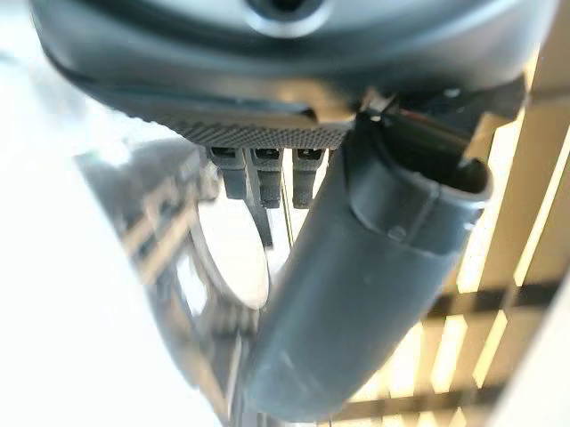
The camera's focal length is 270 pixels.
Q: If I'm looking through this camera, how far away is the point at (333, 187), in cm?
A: 5.8 centimeters
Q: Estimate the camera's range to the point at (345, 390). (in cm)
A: 7.3 centimeters
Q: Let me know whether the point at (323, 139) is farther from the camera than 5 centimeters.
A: Yep
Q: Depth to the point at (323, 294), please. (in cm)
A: 6.1 centimeters
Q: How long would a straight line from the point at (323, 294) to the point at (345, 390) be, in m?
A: 0.031 meters
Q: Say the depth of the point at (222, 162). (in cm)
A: 12.6 centimeters
